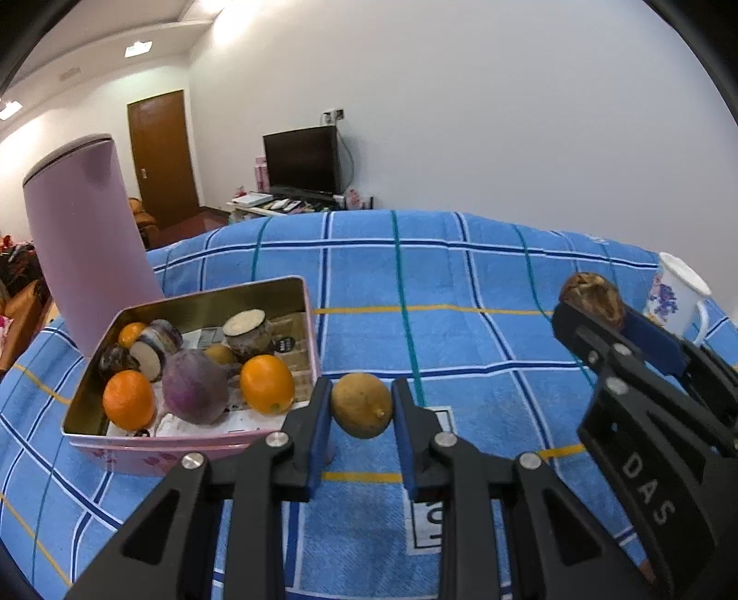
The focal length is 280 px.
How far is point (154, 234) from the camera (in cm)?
244.7
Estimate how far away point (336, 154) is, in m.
1.496
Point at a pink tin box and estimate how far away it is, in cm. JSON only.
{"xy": [310, 323], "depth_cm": 18.9}
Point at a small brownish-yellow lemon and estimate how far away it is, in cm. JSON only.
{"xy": [361, 405], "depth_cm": 10.5}
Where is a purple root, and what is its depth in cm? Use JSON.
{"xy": [196, 387], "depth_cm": 14.8}
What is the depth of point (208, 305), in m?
0.237
